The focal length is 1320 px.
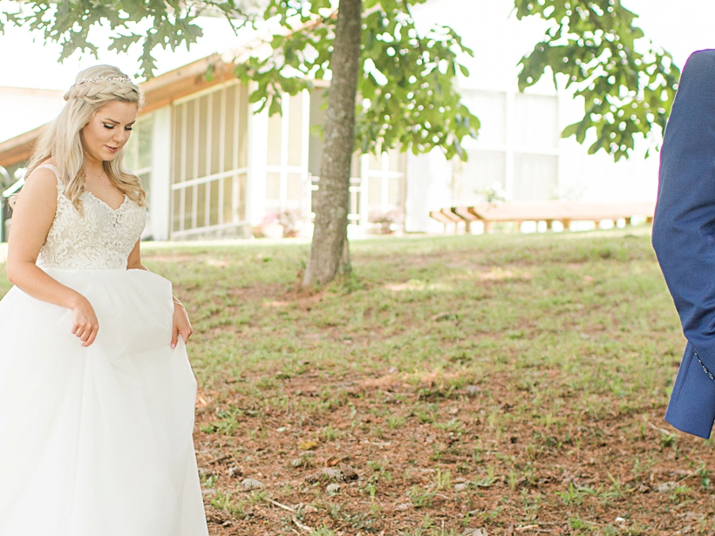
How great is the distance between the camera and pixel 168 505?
5.19m

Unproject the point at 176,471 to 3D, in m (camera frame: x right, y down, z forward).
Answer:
(-0.71, 0.81, 5.26)

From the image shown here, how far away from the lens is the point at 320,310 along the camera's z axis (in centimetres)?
1191

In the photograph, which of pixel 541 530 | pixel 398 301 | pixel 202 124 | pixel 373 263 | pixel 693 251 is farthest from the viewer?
pixel 202 124

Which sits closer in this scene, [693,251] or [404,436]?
[693,251]

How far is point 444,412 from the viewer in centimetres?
854

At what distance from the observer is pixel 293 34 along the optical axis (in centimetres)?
1295

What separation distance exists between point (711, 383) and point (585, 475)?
14.0 feet

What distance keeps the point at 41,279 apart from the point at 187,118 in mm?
22560

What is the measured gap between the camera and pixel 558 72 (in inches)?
322

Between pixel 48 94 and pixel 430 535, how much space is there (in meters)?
25.5

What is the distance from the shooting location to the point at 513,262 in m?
14.5

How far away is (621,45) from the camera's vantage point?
8.76 metres

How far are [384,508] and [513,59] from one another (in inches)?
807

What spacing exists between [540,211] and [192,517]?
18268 mm

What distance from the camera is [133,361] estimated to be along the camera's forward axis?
526 cm

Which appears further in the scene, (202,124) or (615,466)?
(202,124)

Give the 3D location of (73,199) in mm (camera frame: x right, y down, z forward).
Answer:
(-1114, -270, 5249)

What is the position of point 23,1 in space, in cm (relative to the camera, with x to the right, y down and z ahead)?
(-198, -158, 793)

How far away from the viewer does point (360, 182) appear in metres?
25.3

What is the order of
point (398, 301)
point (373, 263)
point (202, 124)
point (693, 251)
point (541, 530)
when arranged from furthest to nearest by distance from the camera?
point (202, 124) → point (373, 263) → point (398, 301) → point (541, 530) → point (693, 251)

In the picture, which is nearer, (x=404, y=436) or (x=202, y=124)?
(x=404, y=436)

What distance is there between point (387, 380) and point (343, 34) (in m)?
4.10
